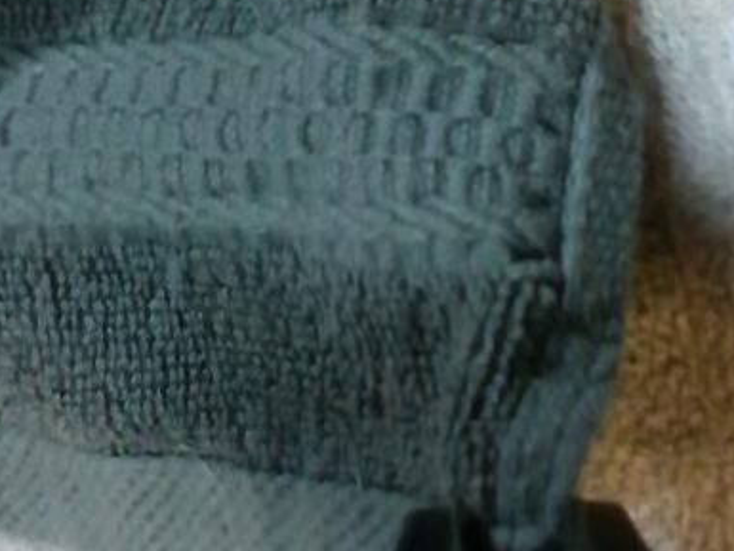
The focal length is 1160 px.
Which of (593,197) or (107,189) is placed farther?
(107,189)

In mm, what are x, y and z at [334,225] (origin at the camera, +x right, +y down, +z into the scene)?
(-4, -5, 127)

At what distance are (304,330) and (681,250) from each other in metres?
0.043

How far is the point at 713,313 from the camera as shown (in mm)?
119

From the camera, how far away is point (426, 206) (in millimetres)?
121

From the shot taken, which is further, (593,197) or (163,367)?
(163,367)

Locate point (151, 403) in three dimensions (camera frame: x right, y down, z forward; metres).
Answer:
(-0.026, 0.016, 0.146)

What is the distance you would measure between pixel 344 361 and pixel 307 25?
37 millimetres

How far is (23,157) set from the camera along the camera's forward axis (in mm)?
146

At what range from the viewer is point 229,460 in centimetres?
14.6

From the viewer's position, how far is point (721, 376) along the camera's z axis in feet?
0.396

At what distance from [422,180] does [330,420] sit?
3.1 cm

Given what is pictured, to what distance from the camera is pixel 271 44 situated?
13.2 cm

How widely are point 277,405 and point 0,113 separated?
1.98 inches

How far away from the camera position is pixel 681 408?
12.4 centimetres

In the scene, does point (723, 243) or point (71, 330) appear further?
point (71, 330)

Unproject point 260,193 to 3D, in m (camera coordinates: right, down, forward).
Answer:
(-0.012, -0.009, 0.132)

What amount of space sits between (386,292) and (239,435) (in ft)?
0.103

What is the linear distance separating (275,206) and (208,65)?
1.9 centimetres

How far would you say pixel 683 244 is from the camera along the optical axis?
11.8 centimetres

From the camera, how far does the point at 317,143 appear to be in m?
0.128
